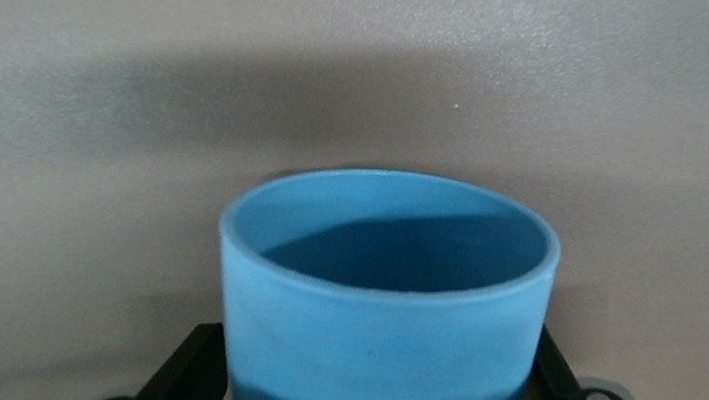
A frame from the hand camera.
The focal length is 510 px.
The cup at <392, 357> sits 7.1 cm from the gripper's fingertips.
